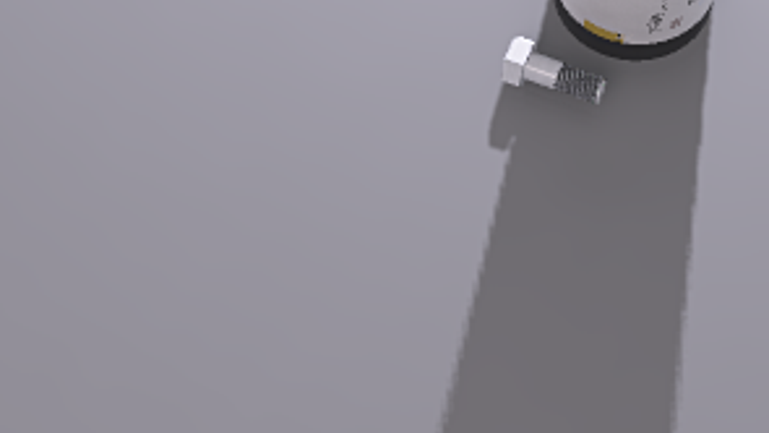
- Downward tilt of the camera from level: 67 deg
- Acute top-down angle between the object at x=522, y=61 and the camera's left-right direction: 24 deg
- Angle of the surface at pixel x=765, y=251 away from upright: 90 deg
